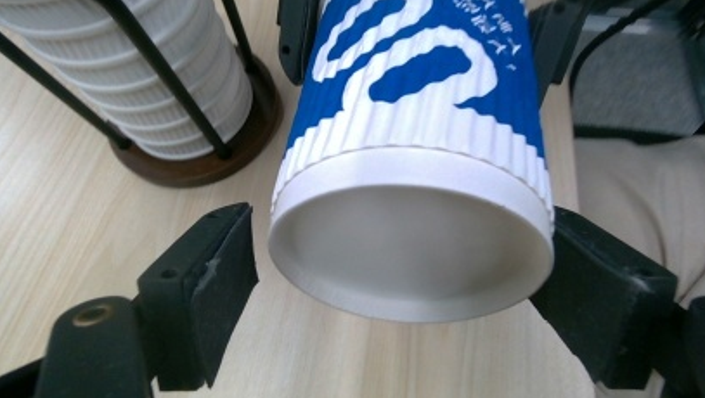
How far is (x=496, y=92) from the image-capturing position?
0.208 feet

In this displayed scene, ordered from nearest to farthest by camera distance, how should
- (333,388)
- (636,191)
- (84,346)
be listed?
(84,346) → (333,388) → (636,191)

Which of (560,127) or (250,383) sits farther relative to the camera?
(560,127)

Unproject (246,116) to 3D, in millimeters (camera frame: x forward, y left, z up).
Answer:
(228, 64, 50)

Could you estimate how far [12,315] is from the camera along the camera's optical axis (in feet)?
0.645

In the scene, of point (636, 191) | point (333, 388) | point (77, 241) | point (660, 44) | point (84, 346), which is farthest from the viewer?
point (660, 44)

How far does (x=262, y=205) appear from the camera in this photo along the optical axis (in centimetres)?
21.8

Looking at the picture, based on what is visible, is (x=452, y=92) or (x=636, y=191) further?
(x=636, y=191)

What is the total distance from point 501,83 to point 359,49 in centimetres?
2.6

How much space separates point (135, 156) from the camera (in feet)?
0.724

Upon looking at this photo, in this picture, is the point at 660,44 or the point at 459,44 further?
the point at 660,44

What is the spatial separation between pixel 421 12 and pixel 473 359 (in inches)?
6.47

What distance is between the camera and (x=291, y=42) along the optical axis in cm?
12.6

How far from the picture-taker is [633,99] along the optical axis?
1.008 m

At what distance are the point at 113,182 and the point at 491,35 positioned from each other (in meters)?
0.235

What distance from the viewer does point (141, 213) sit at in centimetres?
21.9

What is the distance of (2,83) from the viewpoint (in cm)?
26.3

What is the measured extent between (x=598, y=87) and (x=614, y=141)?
2.817 feet

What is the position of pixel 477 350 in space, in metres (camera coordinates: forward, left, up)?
(0.182, -0.060, -0.074)

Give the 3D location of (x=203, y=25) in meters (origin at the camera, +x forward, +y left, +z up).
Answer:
(0.169, 0.067, 0.079)

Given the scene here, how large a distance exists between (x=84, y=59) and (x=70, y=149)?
4.78 inches

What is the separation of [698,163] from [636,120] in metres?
0.846

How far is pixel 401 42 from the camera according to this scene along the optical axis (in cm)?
6.6
